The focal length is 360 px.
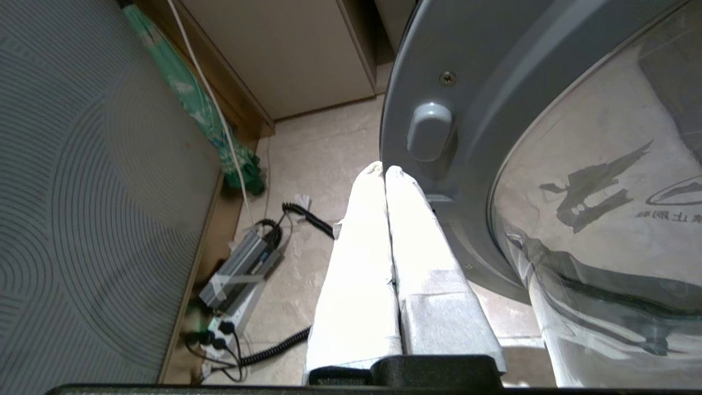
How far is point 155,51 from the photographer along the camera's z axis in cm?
96.8

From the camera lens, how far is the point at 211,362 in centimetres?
94.6

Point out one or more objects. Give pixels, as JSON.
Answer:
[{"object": "latch knob", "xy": [430, 132]}, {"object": "folded green umbrella", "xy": [192, 103]}]
